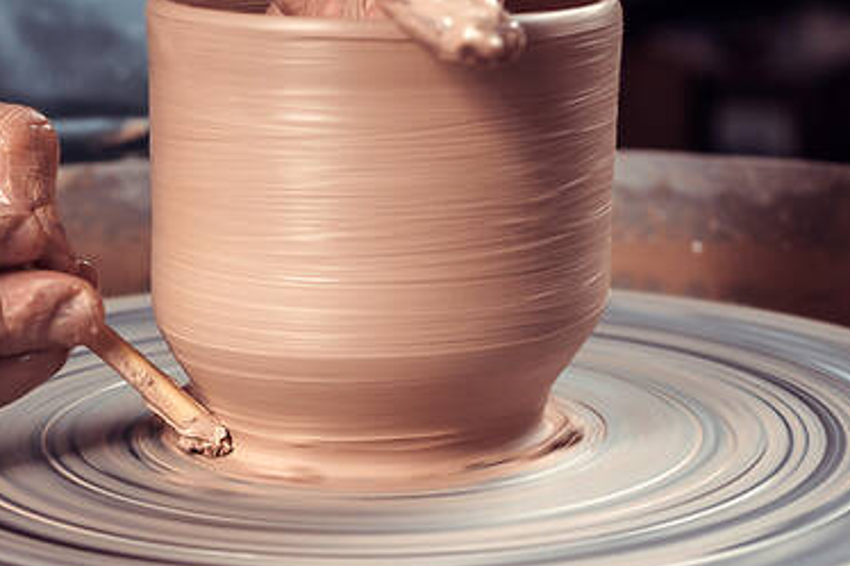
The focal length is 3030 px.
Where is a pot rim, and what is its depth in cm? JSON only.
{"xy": [371, 30], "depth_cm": 61.8}
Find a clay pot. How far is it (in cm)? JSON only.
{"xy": [376, 223], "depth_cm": 63.3}
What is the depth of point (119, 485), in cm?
66.2
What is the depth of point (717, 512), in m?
0.631
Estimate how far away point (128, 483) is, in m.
0.663
